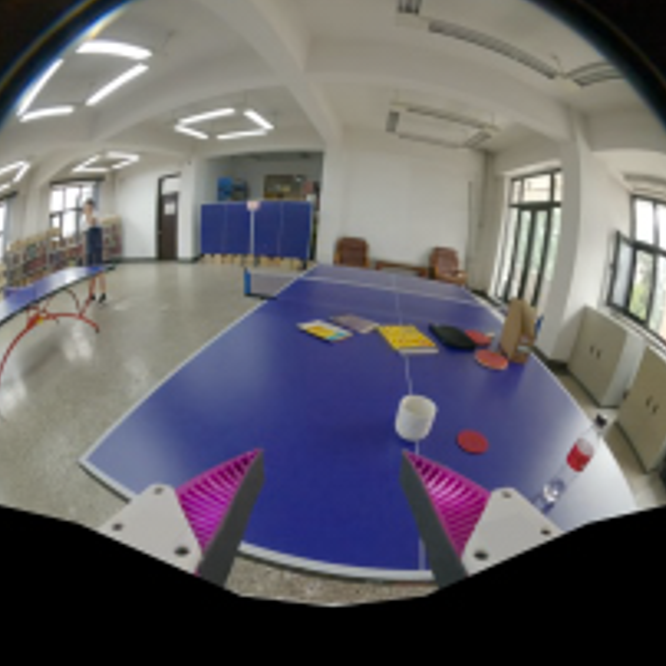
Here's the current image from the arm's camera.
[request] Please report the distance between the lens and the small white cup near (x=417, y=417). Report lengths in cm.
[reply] roughly 61.8 centimeters
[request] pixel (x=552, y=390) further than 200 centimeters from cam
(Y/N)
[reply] N
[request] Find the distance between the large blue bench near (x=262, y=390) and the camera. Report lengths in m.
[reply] roughly 0.814 meters
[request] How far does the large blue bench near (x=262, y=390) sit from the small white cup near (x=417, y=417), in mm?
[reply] roughly 445 millimeters
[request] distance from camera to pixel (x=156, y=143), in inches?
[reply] roughly 168.7 inches
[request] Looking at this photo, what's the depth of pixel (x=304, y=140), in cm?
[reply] roughly 572.5 centimeters
